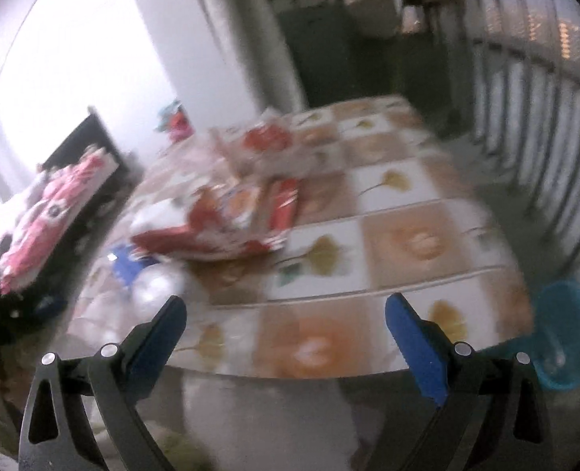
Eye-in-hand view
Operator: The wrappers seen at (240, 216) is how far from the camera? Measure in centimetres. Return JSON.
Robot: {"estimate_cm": 31.4}
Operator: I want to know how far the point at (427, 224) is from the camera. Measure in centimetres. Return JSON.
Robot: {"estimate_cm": 22.3}
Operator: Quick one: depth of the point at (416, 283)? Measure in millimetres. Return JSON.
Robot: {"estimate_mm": 186}
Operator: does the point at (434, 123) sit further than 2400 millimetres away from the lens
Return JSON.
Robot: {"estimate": false}
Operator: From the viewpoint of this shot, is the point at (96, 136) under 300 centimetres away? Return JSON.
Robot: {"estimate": true}
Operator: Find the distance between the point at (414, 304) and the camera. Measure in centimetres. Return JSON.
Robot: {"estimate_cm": 17.4}
